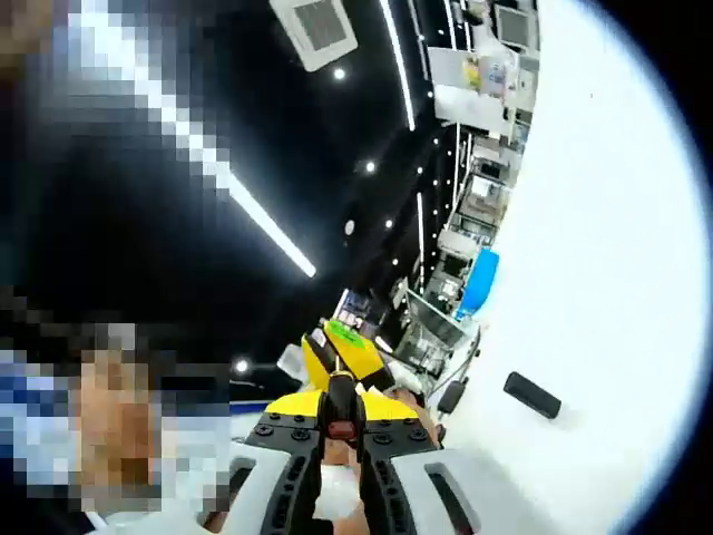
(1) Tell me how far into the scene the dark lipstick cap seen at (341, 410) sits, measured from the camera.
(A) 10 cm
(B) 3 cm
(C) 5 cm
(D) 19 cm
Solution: (A) 10 cm
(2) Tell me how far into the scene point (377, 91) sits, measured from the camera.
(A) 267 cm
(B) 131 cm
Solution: (A) 267 cm
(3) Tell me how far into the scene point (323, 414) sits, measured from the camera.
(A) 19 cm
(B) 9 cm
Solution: (B) 9 cm
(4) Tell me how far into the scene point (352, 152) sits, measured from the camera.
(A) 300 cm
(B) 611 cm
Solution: (A) 300 cm
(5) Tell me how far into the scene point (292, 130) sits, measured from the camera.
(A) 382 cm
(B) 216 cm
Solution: (B) 216 cm
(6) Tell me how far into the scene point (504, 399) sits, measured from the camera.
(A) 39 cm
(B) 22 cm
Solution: (B) 22 cm
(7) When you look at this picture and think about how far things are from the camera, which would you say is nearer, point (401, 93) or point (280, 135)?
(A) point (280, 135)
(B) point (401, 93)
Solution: (A) point (280, 135)
